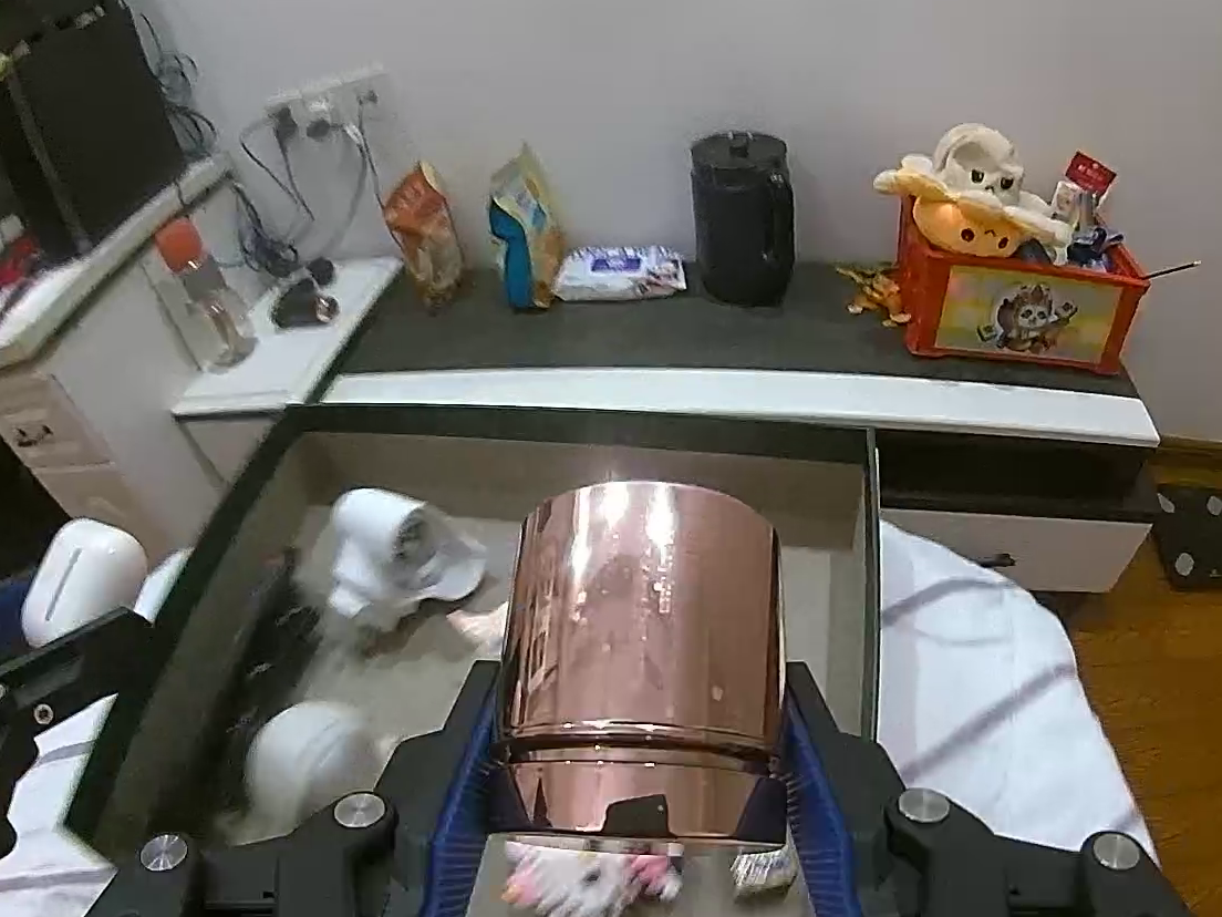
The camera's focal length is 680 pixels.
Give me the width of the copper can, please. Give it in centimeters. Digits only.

4.4

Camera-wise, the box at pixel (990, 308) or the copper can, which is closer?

copper can

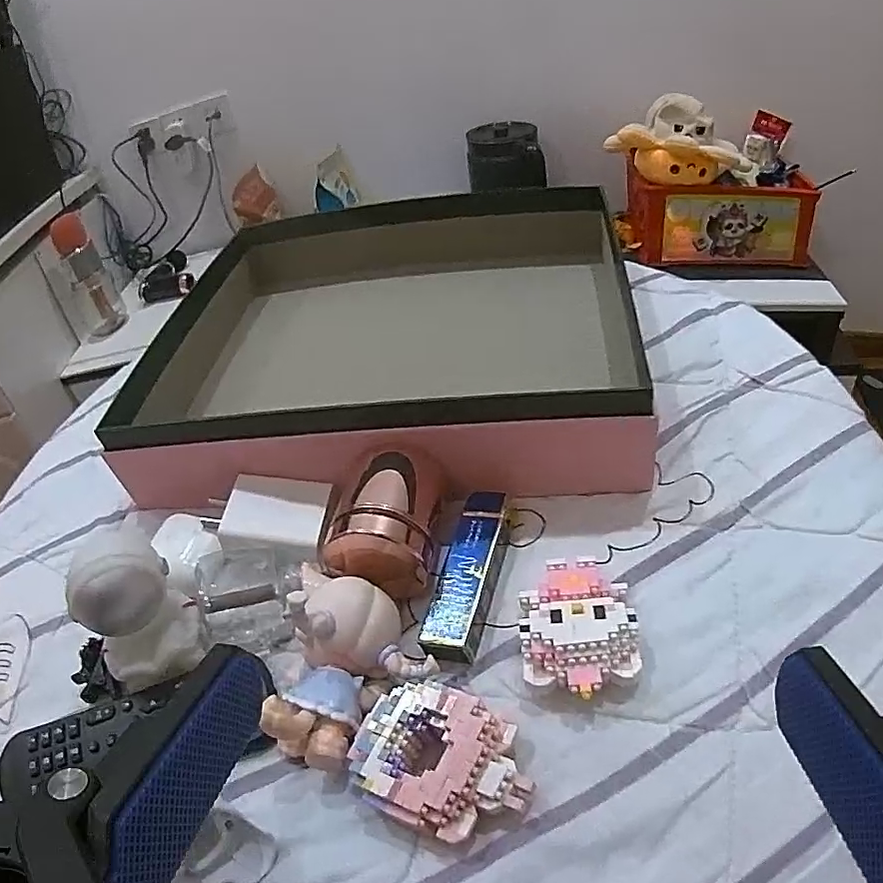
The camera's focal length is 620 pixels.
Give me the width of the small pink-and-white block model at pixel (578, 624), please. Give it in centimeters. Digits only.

4.2

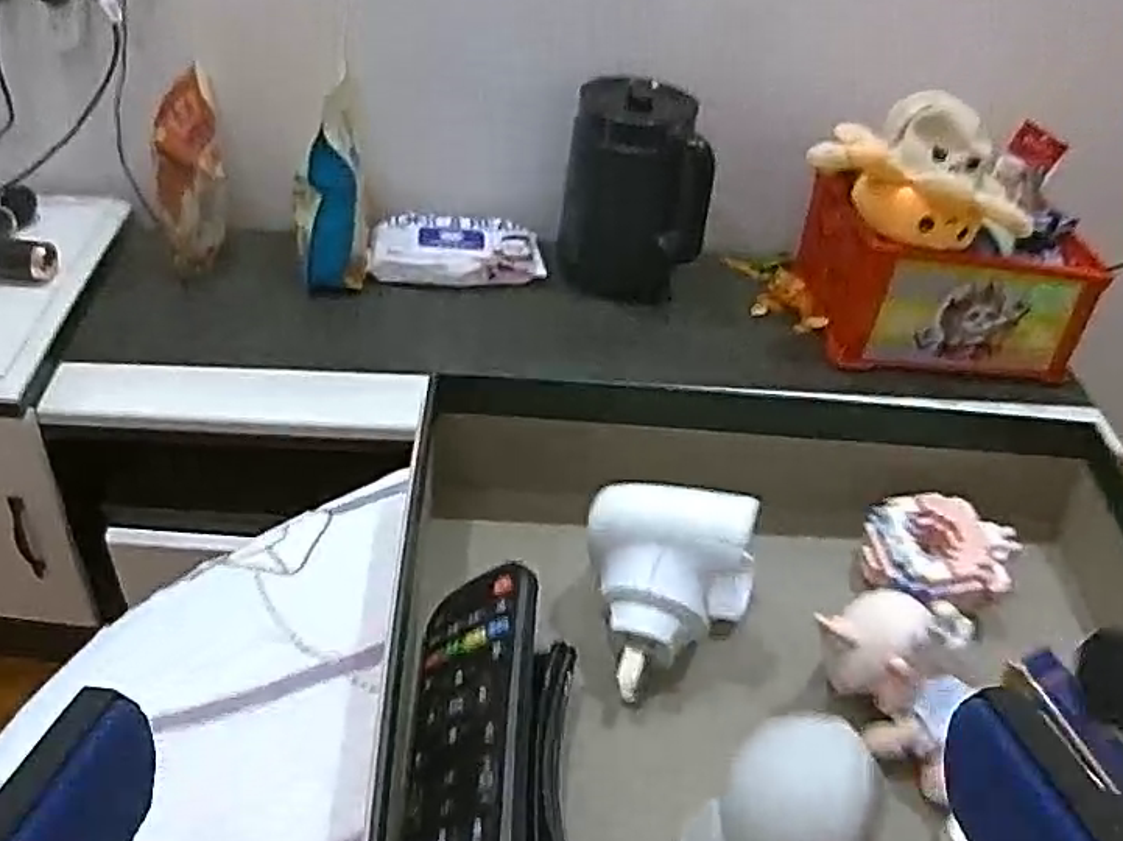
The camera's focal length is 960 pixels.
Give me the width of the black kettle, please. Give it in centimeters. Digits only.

15.6

